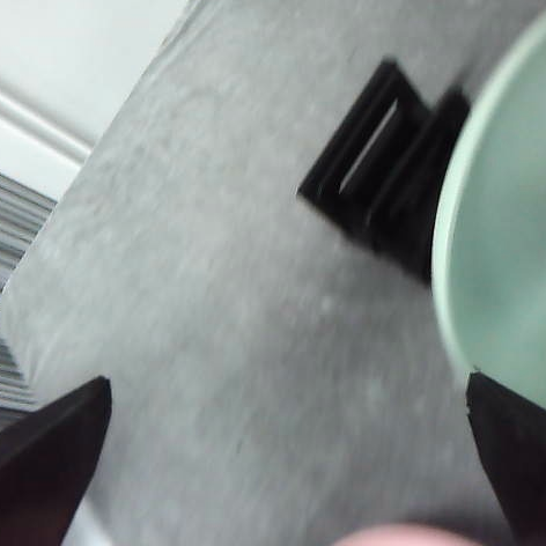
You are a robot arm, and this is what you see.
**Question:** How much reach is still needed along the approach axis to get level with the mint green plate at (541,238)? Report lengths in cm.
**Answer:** around 13.1 centimetres

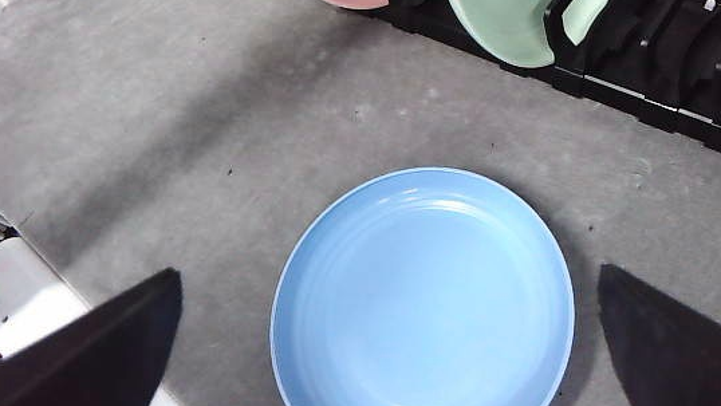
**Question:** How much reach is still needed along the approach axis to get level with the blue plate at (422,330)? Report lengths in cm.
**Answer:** around 21.8 centimetres

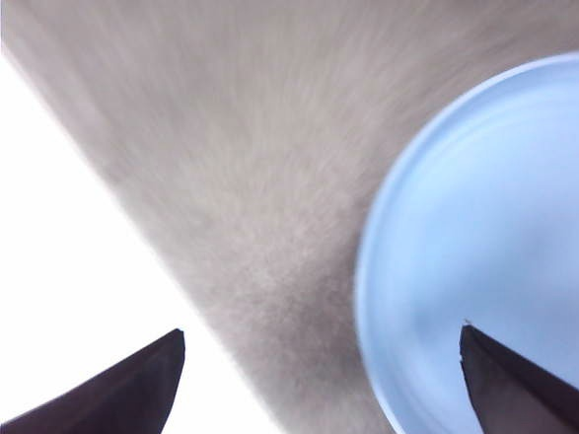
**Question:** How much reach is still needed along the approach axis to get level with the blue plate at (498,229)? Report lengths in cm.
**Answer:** around 7.5 centimetres

